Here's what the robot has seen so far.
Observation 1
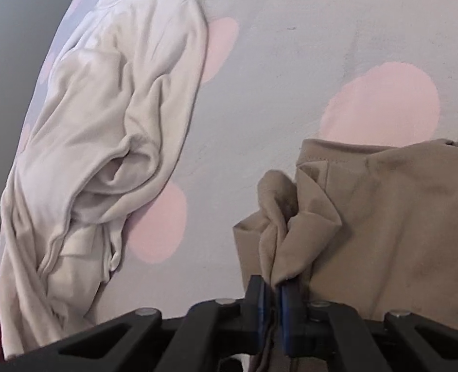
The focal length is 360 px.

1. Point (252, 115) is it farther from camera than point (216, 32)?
No.
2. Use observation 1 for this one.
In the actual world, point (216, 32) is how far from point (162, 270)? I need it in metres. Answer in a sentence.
The vector from point (216, 32) to point (162, 270) has a length of 0.211 m.
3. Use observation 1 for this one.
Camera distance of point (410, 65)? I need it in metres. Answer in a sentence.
Point (410, 65) appears at a camera distance of 0.188 m.
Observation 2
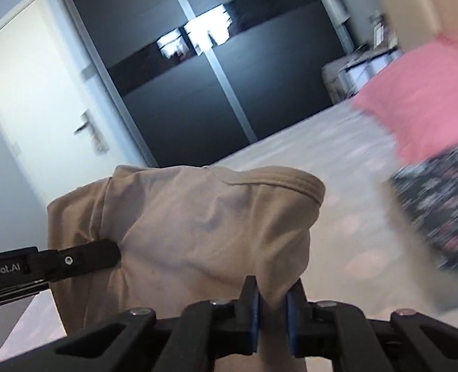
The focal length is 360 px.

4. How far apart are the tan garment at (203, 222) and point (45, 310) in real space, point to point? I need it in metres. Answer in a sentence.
The Euclidean distance from the tan garment at (203, 222) to point (45, 310) measures 1.243 m.
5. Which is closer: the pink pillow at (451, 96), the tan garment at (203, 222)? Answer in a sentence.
Of the pink pillow at (451, 96) and the tan garment at (203, 222), the camera is closer to the tan garment.
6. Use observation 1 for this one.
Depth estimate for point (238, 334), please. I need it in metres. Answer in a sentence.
The z-distance from the camera to point (238, 334) is 0.092 m.
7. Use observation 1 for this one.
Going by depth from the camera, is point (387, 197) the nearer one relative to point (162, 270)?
Yes.
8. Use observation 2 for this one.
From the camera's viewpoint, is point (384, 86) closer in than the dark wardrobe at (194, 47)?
Yes.
